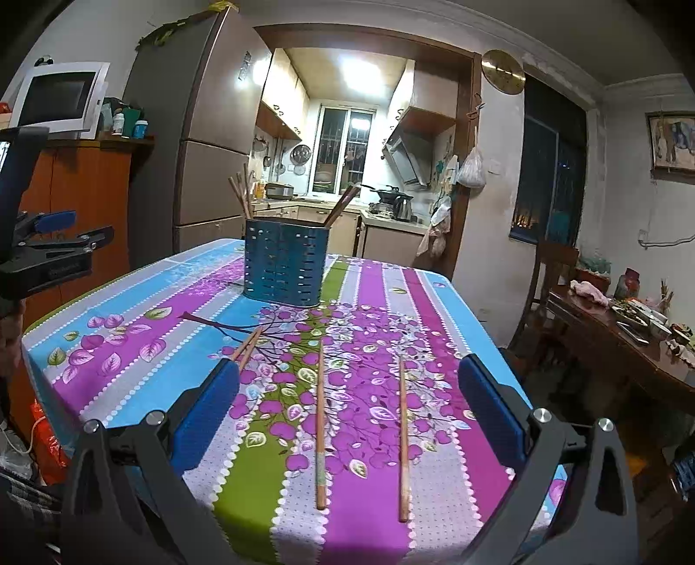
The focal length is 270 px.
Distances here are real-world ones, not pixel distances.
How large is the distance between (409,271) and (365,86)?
113.38 inches

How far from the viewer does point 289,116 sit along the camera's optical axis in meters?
2.428

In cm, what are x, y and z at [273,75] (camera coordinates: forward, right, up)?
(169.6, -66.2, 183.2)

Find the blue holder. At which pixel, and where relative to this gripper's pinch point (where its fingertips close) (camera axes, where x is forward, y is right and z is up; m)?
(283, 261), offset (0.305, -0.110, 0.080)

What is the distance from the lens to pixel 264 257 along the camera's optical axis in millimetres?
435

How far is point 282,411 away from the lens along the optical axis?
0.236m

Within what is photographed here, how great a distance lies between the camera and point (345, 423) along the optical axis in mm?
235

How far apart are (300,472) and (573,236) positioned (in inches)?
97.11

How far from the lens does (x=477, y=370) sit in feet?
0.310

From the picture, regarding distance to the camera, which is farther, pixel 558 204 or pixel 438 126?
pixel 438 126

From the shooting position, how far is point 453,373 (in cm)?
33.5

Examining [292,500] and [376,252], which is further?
[376,252]

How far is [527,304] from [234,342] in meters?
1.958

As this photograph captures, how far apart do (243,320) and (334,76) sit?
3093 millimetres

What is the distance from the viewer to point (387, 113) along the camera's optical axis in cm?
313.1

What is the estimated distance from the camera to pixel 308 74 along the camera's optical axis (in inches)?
89.63

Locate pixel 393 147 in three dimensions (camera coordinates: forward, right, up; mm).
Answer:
(2572, 472, 1504)

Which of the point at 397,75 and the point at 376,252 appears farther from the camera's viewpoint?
the point at 397,75
